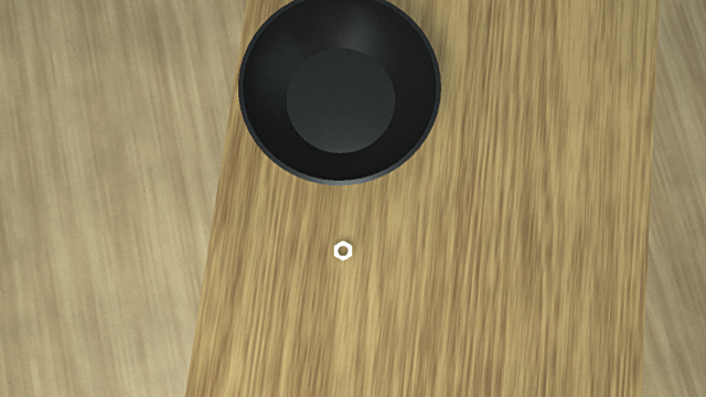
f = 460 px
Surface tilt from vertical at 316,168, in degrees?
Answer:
40
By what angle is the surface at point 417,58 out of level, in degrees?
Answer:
53
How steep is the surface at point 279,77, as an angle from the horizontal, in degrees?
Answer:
43
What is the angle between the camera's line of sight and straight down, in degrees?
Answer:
7
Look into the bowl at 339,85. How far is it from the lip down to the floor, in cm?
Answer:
2.5
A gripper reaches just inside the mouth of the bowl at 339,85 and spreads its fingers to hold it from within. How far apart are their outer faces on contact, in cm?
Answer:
10.7
